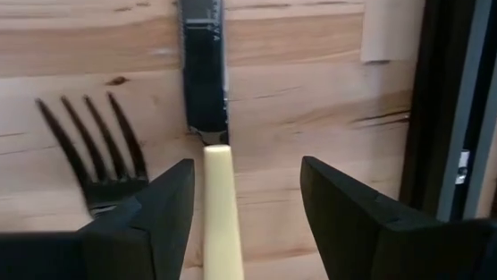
To look directly at the black frame rail near <455, 92>, should a person facing the camera head-on turn left or right?
Options: left | right
Answer: left
If the black frame rail near <455, 92> tows the fork near <95, 150> behind it, which way is the pair heading in the image, left or right?
Options: right | left
Answer: right
Which side of the fork near <95, 150> do I nudge, right or left, so it ends up closer to the middle of the image?
Options: right | left
Answer: left
